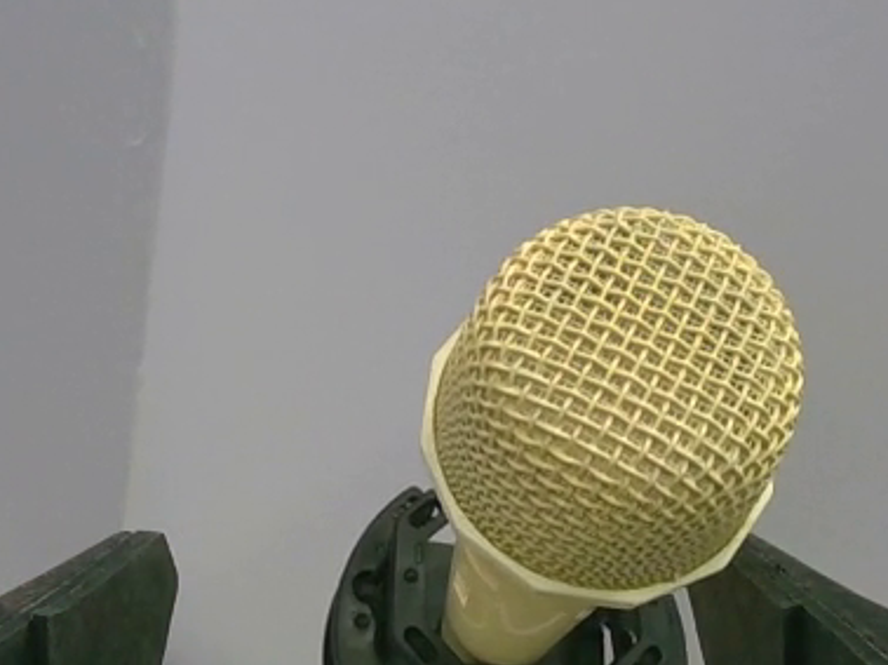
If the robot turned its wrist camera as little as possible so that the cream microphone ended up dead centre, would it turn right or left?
right
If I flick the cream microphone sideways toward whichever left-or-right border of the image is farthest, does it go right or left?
left
